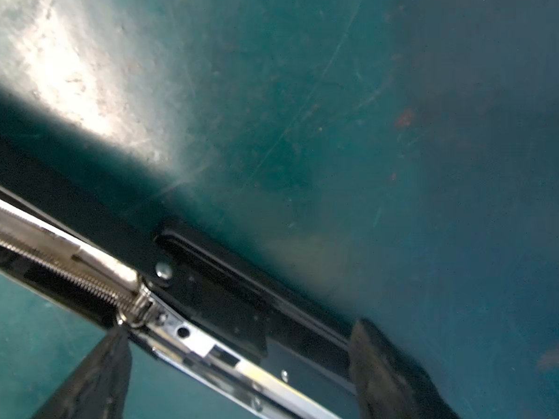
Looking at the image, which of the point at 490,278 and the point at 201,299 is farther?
the point at 490,278

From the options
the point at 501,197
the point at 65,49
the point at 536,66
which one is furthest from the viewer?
the point at 501,197

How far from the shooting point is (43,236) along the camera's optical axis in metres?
0.081

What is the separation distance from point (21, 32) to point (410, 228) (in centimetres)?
14.2

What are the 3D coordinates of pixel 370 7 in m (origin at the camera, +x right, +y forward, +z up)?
(0.026, 0.089, 0.055)

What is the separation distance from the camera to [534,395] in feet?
0.586

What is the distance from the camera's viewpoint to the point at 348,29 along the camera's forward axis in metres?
0.090

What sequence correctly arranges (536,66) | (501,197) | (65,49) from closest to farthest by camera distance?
1. (65,49)
2. (536,66)
3. (501,197)

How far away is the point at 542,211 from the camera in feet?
0.428

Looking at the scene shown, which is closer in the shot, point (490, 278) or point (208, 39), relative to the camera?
point (208, 39)

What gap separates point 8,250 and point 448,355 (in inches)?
6.85

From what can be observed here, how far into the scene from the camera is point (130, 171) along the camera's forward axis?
0.100m

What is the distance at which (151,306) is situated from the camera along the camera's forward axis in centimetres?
9.2

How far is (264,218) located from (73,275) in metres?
0.062

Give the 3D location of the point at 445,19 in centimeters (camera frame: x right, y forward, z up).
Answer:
(4.8, 9.3, 5.3)

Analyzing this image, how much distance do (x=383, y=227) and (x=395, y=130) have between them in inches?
1.36

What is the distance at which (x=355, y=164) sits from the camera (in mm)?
111

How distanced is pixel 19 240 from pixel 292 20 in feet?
0.317

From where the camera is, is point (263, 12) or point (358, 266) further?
point (358, 266)

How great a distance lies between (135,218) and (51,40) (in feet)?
0.196

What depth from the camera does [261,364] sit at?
105mm

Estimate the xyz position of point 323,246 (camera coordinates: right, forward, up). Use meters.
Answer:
(0.015, 0.125, -0.012)

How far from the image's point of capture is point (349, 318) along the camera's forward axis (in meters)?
0.143
